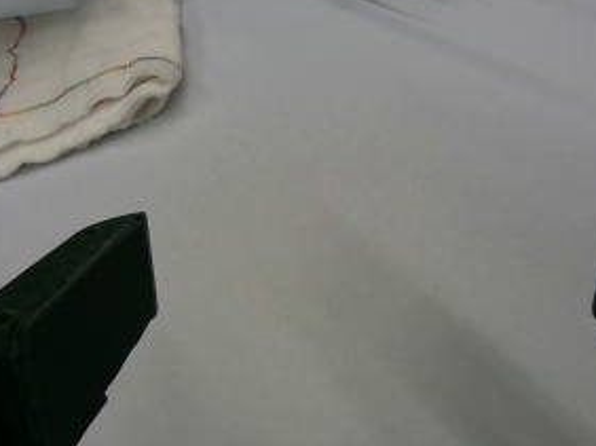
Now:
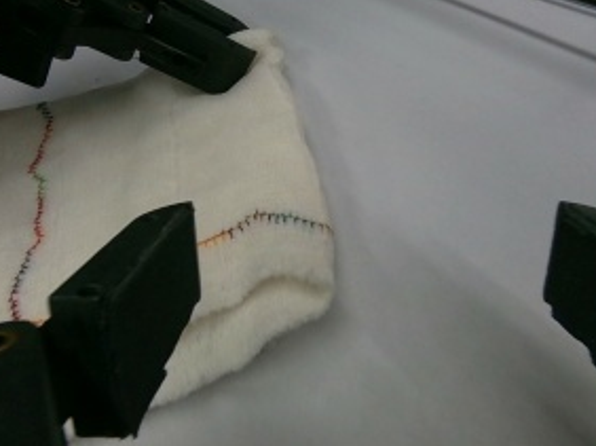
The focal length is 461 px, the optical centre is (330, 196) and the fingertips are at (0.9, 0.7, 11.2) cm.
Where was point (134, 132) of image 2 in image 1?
[75, 27]
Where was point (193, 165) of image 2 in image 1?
[109, 41]
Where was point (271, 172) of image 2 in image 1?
[153, 40]
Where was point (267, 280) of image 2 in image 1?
[140, 81]
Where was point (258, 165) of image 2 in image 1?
[147, 37]
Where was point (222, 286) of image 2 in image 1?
[114, 86]
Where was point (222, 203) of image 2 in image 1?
[123, 55]
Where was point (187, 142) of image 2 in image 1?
[107, 30]
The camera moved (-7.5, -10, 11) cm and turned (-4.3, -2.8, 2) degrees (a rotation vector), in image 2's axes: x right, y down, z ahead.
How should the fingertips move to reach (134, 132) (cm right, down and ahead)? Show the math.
Match in image 1: (75, 27)
Lens distortion: small
With the camera's turn undone = (75, 27) rotated by (4.3, 2.8, -2) degrees = (90, 0)
Parallax in y = 0 − 132 = -132 px
Pixels from centre = 0 − 196 = -196 px
Depth = (focal length × move down − pixels from centre × move ahead) ÷ parallax = (461 × (-10) − (-196) × 11) ÷ (-132) = (-4610 − (-2156)) ÷ (-132) = -2454 ÷ (-132) = 18.6 cm
Right of the camera = (x − centre x) × depth ÷ focal length = (134 − 330) × 18.6 ÷ 461 = -7.9 cm
Down from the camera = (y − centre y) × depth ÷ focal length = (132 − 196) × 18.6 ÷ 461 = -2.6 cm
Offset = (right, down, depth) − fingertips = (-7.9, -2.6, 18.6) − (0.9, 0.7, 11.2) = (-8.8, -3.3, 7.4) cm
Between the fingers? no
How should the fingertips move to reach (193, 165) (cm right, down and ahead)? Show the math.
Match in image 1: (109, 41)
Lens distortion: small
With the camera's turn undone = (109, 41) rotated by (4.3, 2.8, -2) degrees = (125, 13)
Parallax in y = 13 − 165 = -152 px
Pixels from centre = 13 − 196 = -183 px
Depth = (focal length × move down − pixels from centre × move ahead) ÷ parallax = (461 × (-10) − (-183) × 11) ÷ (-152) = (-4610 − (-2013)) ÷ (-152) = -2597 ÷ (-152) = 17.1 cm
Right of the camera = (x − centre x) × depth ÷ focal length = (193 − 330) × 17.1 ÷ 461 = -5.1 cm
Down from the camera = (y − centre y) × depth ÷ focal length = (165 − 196) × 17.1 ÷ 461 = -1.1 cm
Offset = (right, down, depth) − fingertips = (-5.1, -1.1, 17.1) − (0.9, 0.7, 11.2) = (-6.0, -1.8, 5.9) cm
Between the fingers? no
